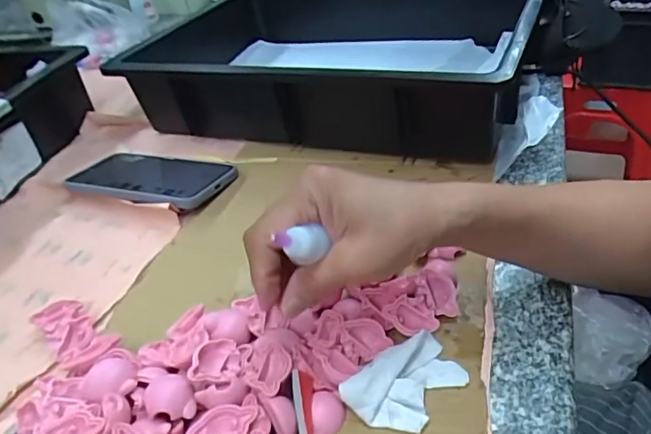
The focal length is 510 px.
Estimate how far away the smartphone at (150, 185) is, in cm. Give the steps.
Edge pixels: (74, 174), (222, 191)
Actual size across the line of sight ≈ 14.8 cm
Size in pixels = sqrt((222 - 74)^2 + (191 - 174)^2) = 149 px
Depth = focal length * actual size / size in pixels = 510 * 14.8 / 149 = 50.7 cm
